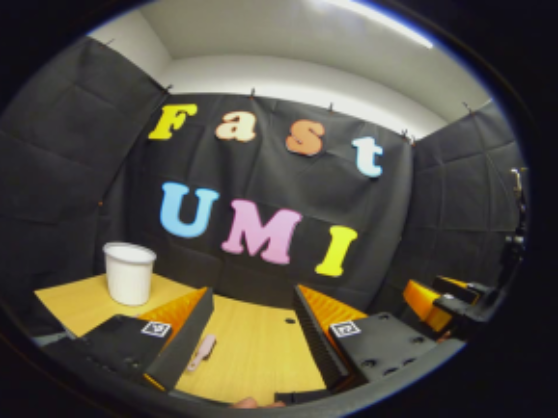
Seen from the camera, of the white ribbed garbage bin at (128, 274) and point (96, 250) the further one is point (96, 250).
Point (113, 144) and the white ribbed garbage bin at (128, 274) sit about ninety-two centimetres from each other.
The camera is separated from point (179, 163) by ninety-three centimetres.
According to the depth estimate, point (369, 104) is one hundred seven centimetres from the camera.
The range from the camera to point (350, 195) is ninety-six centimetres.
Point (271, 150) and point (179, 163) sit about fifty-three centimetres from each other.
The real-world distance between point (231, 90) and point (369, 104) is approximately one hundred one centimetres.
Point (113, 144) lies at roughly seventy-four centimetres from the camera.
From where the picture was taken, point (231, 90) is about ninety-nine centimetres away.
